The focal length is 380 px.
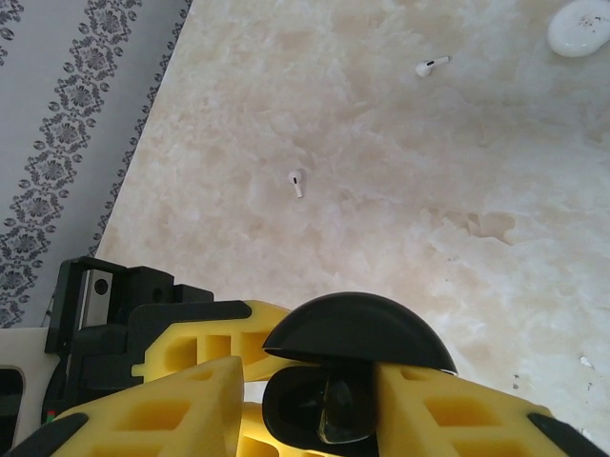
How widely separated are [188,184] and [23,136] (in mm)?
238

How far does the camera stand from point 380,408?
3.28 inches

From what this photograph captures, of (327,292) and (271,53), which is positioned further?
(271,53)

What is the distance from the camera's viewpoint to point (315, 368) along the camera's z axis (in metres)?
0.093

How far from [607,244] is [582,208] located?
0.034 meters

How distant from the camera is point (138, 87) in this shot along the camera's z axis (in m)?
0.627

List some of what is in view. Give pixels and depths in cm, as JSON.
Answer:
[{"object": "open black charging case", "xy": [357, 328], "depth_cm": 8.8}]

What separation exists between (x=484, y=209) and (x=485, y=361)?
0.135m

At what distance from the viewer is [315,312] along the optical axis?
93 millimetres

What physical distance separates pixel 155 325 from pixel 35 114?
0.541m

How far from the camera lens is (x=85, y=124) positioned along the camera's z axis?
577 millimetres

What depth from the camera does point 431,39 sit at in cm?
39.4

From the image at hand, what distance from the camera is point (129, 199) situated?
0.574m

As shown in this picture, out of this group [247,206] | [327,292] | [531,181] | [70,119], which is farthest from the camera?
[70,119]

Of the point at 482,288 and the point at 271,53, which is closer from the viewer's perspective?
the point at 482,288

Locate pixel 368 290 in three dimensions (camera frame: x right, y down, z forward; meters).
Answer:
(0.064, 0.059, 0.381)

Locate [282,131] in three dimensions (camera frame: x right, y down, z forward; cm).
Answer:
(-2.8, -12.4, 46.2)

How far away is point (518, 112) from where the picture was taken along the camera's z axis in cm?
34.4
